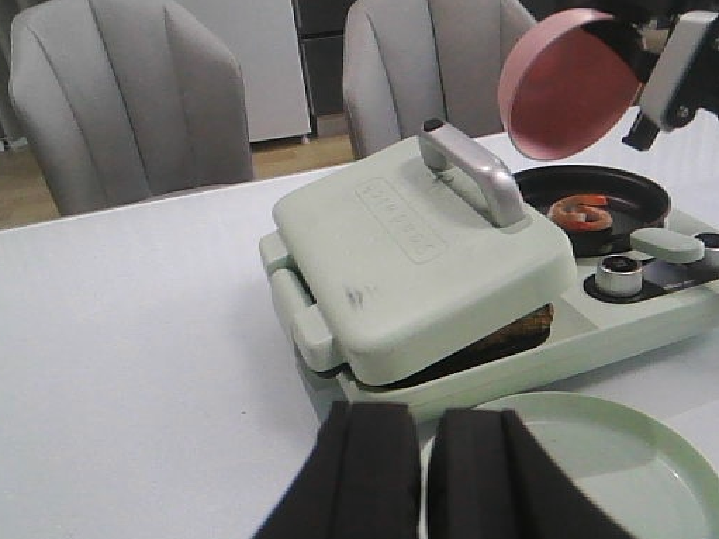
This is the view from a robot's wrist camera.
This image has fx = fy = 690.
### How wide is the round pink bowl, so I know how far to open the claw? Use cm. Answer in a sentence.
The width across the round pink bowl works out to 10.3 cm.

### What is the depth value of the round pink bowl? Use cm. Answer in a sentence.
From the look of it, the round pink bowl is 58.4 cm from the camera.

